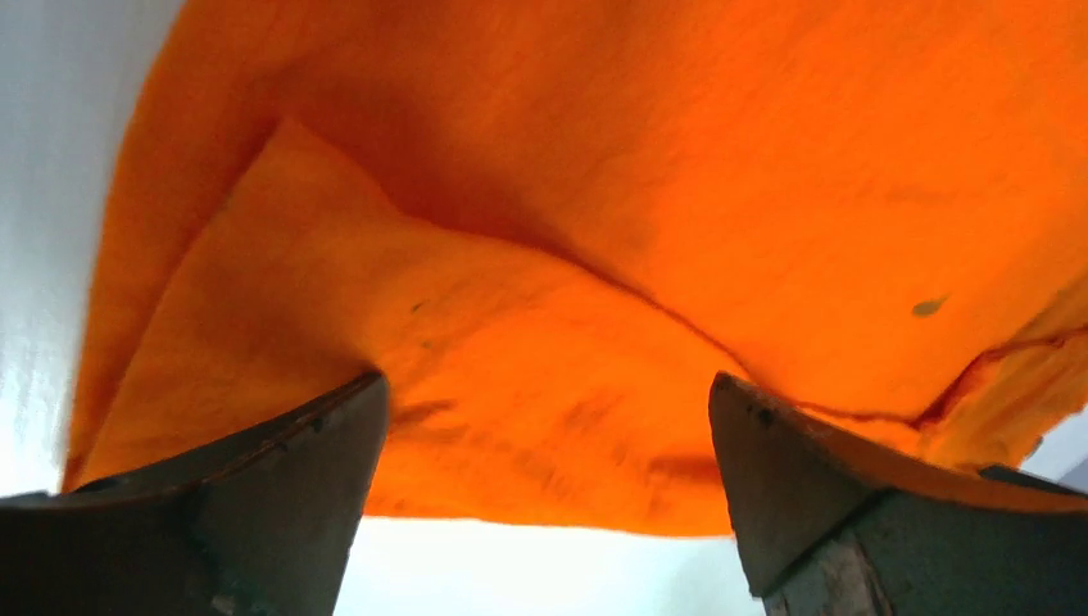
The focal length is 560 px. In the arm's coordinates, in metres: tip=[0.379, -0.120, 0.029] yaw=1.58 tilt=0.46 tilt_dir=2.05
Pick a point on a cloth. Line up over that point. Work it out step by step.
Cloth: at (642, 191)
Going straight down, the gripper lands at: (517, 340)
Error right in the picture ~ 0.037 m
Error up in the picture ~ 0.039 m
Picture right, in the arm's axes = (cos(yaw), sin(yaw)) = (cos(1.58), sin(1.58)) = (-0.009, 1.000)
Picture up, in the arm's axes = (-sin(yaw), cos(yaw)) = (-1.000, -0.009)
Move = error right * picture right + error up * picture up = 0.037 * (-0.009, 1.000) + 0.039 * (-1.000, -0.009) = (-0.039, 0.037) m
New position = tip + move = (0.379, -0.120) + (-0.039, 0.037) = (0.340, -0.083) m
Distance to move = sqrt((-0.039)**2 + 0.037**2) = 0.054 m
Already lined up (within 0.02 m)? 0.054 >= 0.02, so no
